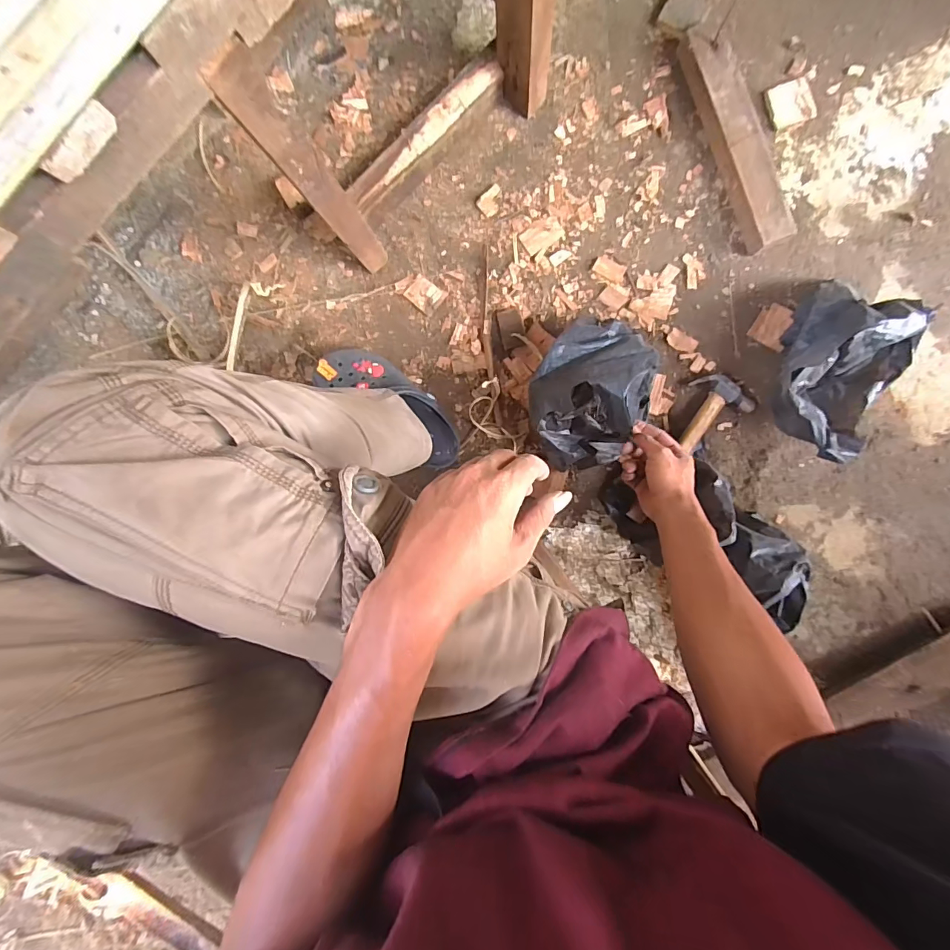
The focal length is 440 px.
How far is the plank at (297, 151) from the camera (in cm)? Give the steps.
Opposite edges: (222, 53), (372, 273)
Actual size ≈ 30.8 cm
Size in the image = √((372 - 222)² + (273 - 53)²) = 266 px
Depth = focal length · actual size / size in the image = 440 · 30.8 / 266 = 50.9 cm
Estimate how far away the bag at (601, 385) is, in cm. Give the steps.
Opposite edges: (590, 318), (590, 467)
Actual size ≈ 20.7 cm
Size in the image = 467 - 318 = 149 px
Depth = focal length · actual size / size in the image = 440 · 20.7 / 149 = 61.1 cm
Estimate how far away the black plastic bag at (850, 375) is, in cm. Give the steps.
Opposite edges: (900, 299), (821, 459)
Actual size ≈ 24.0 cm
Size in the image = √((900 - 821)² + (459 - 299)²) = 178 px
Depth = focal length · actual size / size in the image = 440 · 24.0 / 178 = 59.3 cm
